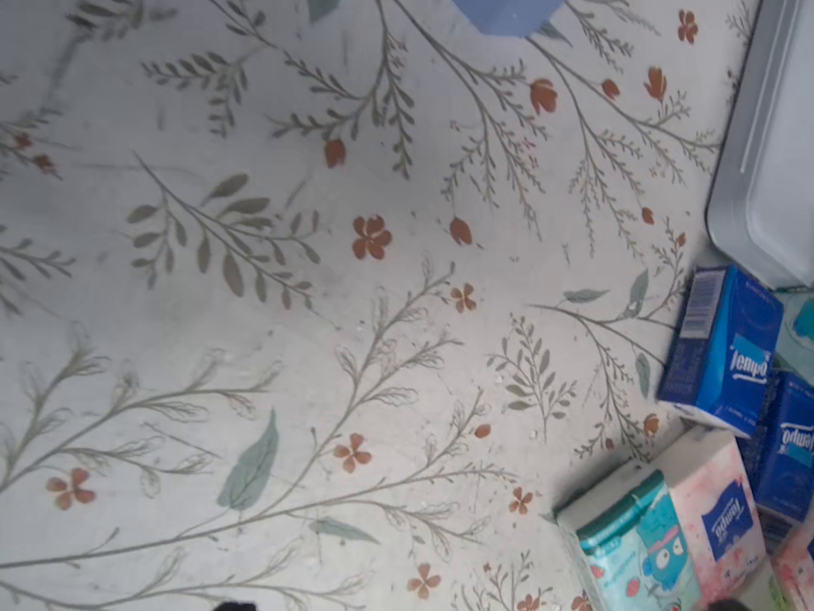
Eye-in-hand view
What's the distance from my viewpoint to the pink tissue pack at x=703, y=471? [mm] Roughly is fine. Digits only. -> 235
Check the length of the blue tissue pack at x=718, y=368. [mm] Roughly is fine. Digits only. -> 76
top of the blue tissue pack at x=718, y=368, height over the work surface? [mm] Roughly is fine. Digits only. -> 29
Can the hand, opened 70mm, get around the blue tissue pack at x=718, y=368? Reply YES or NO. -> YES.
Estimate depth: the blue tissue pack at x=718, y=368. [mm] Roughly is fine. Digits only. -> 236
